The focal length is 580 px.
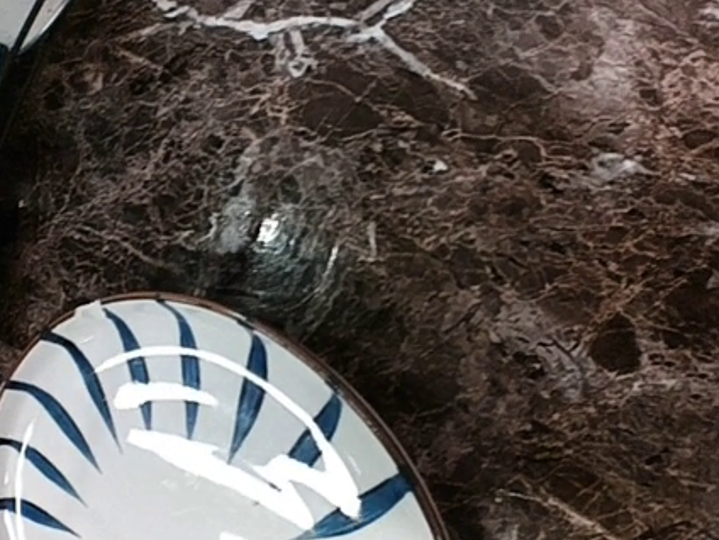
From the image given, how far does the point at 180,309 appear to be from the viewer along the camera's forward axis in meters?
0.171

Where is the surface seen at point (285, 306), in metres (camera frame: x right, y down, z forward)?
(-0.025, 0.012, 0.195)

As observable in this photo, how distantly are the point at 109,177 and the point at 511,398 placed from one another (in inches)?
7.07

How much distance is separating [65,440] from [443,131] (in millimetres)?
176

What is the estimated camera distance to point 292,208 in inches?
7.81

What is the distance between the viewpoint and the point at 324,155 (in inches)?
7.76

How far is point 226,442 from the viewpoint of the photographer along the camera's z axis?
0.172 meters

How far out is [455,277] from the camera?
0.178 meters

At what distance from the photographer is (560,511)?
0.522 feet

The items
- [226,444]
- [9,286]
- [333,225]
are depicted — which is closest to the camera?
[226,444]

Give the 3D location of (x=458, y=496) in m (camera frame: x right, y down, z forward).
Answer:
(0.031, 0.070, 0.169)

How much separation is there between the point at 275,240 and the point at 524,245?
83 mm

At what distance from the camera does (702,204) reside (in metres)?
0.157

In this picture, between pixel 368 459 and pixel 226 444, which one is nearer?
pixel 368 459

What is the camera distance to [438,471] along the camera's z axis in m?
0.172

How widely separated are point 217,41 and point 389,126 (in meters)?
0.085

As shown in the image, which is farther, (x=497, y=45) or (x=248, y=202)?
(x=248, y=202)

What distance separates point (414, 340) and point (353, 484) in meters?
0.050

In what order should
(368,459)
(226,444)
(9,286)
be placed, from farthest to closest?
(9,286)
(226,444)
(368,459)

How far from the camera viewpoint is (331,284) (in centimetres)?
19.1

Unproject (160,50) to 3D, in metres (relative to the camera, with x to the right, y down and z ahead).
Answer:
(-0.085, -0.095, 0.228)

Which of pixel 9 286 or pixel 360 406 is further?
pixel 9 286

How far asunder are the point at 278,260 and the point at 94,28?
0.520 ft
